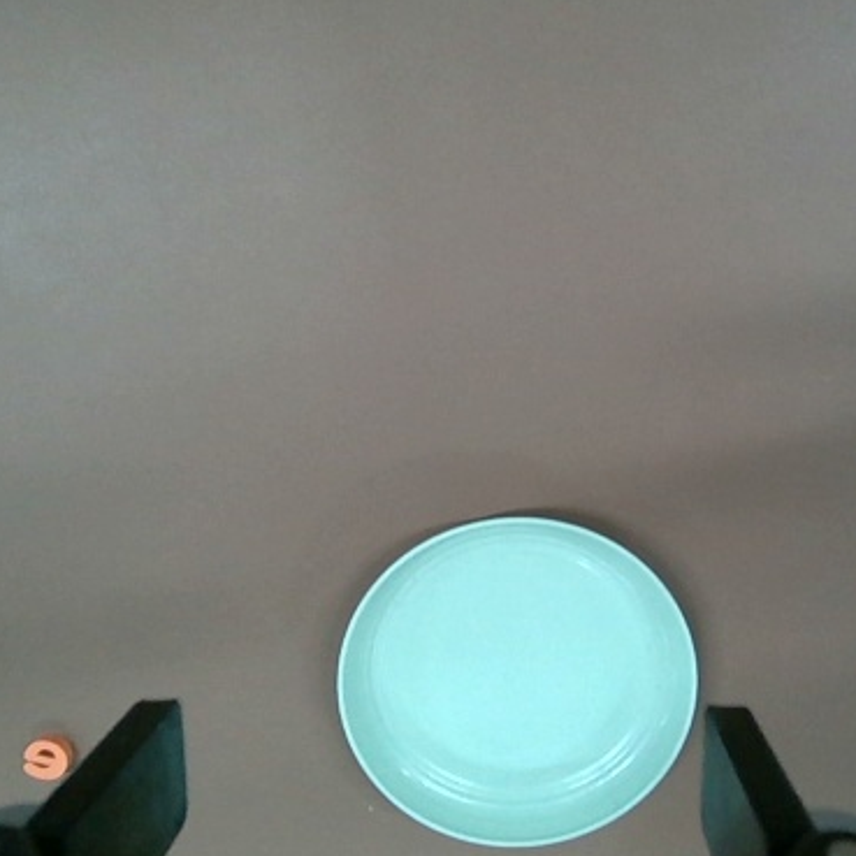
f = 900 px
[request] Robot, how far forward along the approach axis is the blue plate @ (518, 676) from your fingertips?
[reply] 33.8 cm.
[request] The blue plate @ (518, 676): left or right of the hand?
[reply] Right.
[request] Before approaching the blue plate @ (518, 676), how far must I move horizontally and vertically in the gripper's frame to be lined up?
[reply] Right 1.8 cm, then down 13.9 cm.
